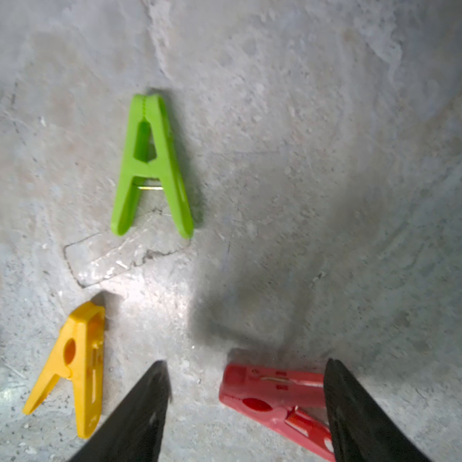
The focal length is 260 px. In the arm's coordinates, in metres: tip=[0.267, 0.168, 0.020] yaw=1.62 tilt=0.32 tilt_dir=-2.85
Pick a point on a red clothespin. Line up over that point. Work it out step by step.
Red clothespin: at (272, 393)
Spot straight below the gripper: (246, 346)
Offset right in the image ≈ 0.011 m
Offset up in the image ≈ -0.012 m
Image right, in the arm's axes = (cos(yaw), sin(yaw)) = (cos(1.62), sin(1.62)) = (-0.049, 0.999)
Image up, in the arm's axes = (-sin(yaw), cos(yaw)) = (-0.999, -0.049)
Move = offset right * image right + offset up * image up = 0.011 * (-0.049, 0.999) + (-0.012) * (-0.999, -0.049) = (0.011, 0.012) m
Goal = tip + move = (0.267, 0.168) + (0.011, 0.012) = (0.278, 0.180) m
Length of the move = sqrt(0.011^2 + 0.012^2) = 0.016 m
Lined up before moving (within 0.02 m)? 0.016 < 0.02, so yes
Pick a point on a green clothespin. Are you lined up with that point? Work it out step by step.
Green clothespin: at (150, 168)
Spot straight below the gripper: (246, 346)
Offset right in the image ≈ -0.034 m
Offset up in the image ≈ 0.070 m
Image right, in the arm's axes = (cos(yaw), sin(yaw)) = (cos(1.62), sin(1.62)) = (-0.049, 0.999)
Image up, in the arm's axes = (-sin(yaw), cos(yaw)) = (-0.999, -0.049)
Move = offset right * image right + offset up * image up = -0.034 * (-0.049, 0.999) + 0.070 * (-0.999, -0.049) = (-0.068, -0.037) m
Goal = tip + move = (0.267, 0.168) + (-0.068, -0.037) = (0.199, 0.131) m
Length of the move = sqrt((-0.068)^2 + (-0.037)^2) = 0.077 m
Lined up (within 0.02 m)? 0.077 >= 0.02, so no
